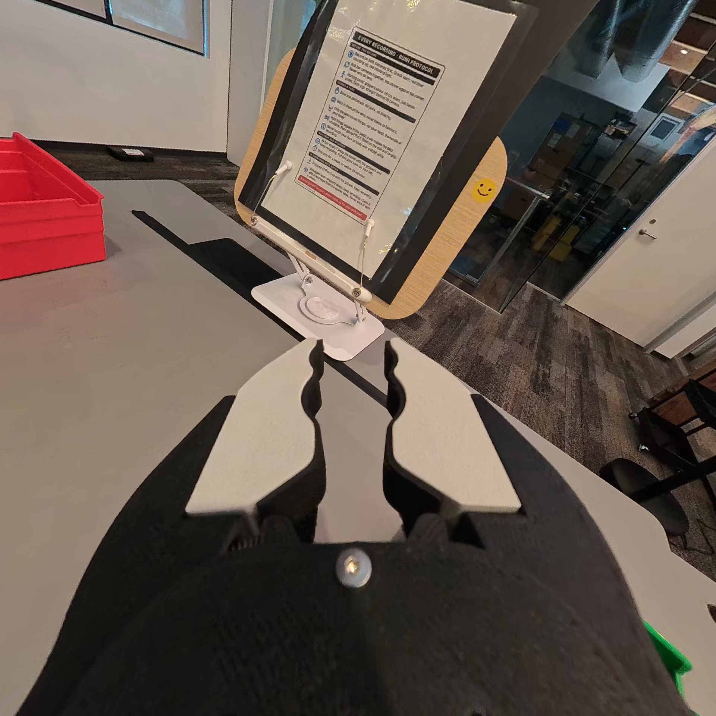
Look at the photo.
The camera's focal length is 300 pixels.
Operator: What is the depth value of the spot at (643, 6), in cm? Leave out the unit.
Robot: 318.6
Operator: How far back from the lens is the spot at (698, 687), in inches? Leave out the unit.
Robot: 12.9
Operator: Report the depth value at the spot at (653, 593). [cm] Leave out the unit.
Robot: 38.9
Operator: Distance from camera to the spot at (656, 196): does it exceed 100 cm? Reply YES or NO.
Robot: YES.
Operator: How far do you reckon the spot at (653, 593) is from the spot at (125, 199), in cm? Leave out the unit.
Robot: 108.9
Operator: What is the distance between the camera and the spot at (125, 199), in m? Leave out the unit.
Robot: 0.616
